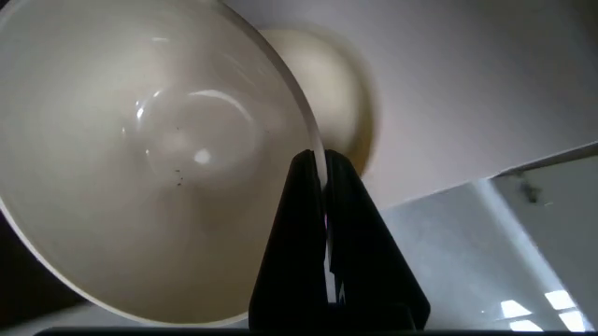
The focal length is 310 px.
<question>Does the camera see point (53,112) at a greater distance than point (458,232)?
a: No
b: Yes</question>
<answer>a</answer>
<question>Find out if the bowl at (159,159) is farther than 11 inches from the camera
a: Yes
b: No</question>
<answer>b</answer>
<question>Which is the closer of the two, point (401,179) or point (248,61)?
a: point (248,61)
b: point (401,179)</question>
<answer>a</answer>
